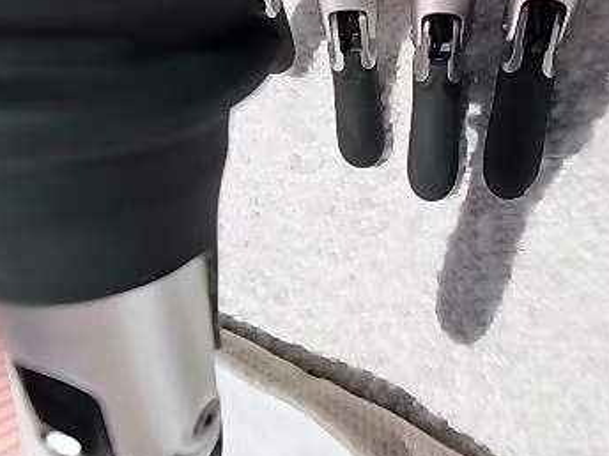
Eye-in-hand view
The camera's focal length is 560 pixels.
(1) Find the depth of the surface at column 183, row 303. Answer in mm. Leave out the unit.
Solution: 71
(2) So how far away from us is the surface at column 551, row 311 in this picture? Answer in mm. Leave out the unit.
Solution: 137
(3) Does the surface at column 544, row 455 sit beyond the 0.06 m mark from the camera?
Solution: Yep.
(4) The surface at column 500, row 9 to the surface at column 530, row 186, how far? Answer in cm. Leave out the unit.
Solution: 4.6
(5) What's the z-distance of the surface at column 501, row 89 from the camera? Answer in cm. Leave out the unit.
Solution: 12.1
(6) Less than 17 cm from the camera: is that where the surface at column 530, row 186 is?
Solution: Yep.
